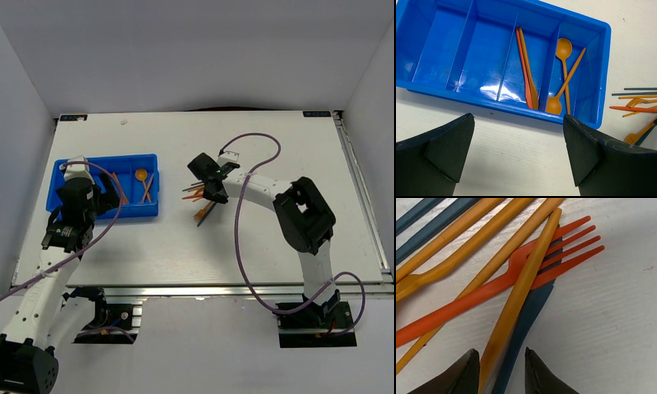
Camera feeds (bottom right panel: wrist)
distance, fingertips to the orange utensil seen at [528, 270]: 47 mm
